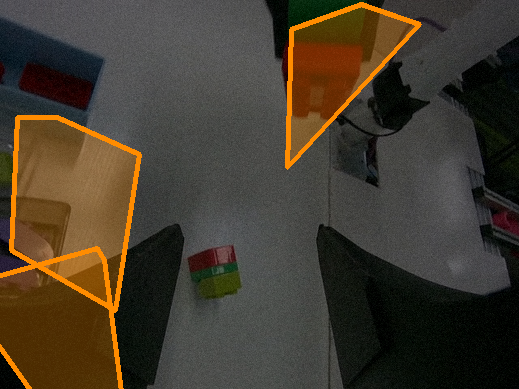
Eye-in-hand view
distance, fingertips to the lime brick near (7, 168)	0.29 m.
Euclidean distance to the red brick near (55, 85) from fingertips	0.33 m.
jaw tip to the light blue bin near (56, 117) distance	0.27 m.
